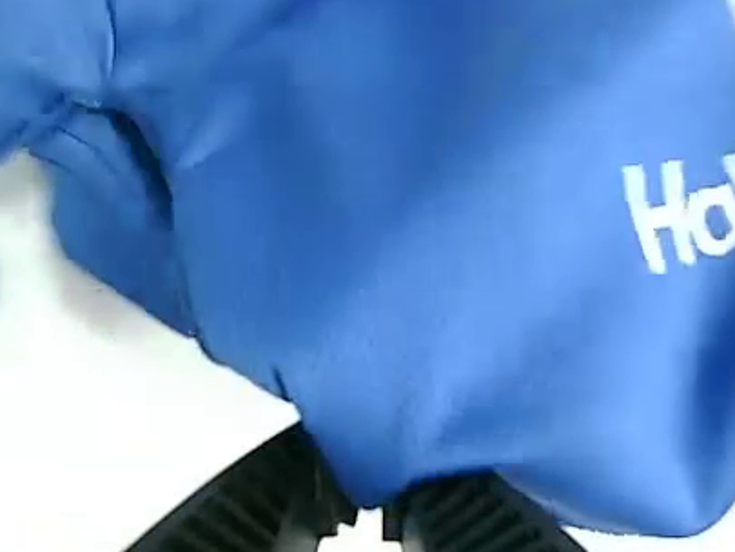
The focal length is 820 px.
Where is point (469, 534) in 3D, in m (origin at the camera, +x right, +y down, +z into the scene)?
(0.013, 0.033, 0.103)

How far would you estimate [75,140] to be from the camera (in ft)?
0.65

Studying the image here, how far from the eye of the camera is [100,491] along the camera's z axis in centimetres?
23.0

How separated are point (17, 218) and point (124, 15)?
0.06 m

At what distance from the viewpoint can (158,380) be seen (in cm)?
22.2

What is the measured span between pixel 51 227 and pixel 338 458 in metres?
0.14

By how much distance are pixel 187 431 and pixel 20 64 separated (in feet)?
0.33

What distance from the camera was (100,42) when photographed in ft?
0.64

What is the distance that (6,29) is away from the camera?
0.20 metres

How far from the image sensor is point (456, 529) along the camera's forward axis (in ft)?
0.34

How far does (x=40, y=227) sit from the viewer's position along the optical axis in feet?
0.72

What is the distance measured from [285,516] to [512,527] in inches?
1.14

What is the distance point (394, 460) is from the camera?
113 millimetres

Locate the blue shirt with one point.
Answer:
[461, 209]

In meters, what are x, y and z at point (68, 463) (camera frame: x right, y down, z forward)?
(-0.083, 0.052, 0.230)
